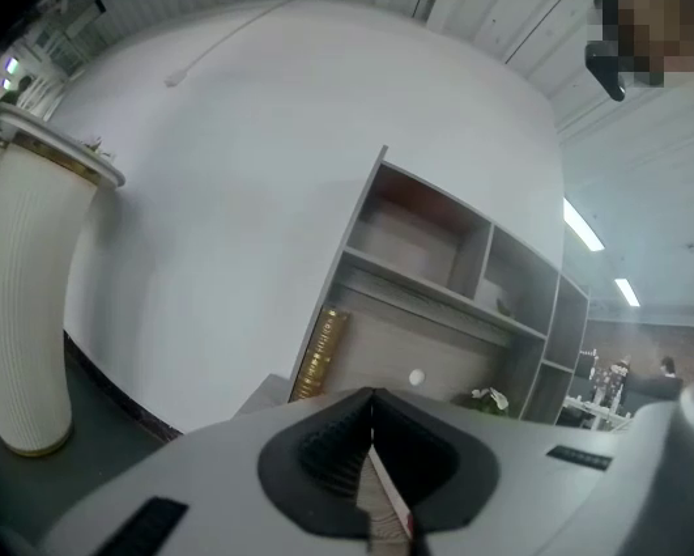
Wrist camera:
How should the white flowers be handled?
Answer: Gently, without crushing the petals.
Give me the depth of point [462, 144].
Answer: Point [462, 144] sits about 22.9 in away.
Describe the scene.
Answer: A tilted wide-angle view shows a grey desk with open shelves against a white wall, with black gripper fingers in the foreground. A white ribbed pedestal stands on the left. In the background on the right, people are near a table under ceiling lights.
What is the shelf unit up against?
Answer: A white wall.
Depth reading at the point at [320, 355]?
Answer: Approximately 12.7 in.
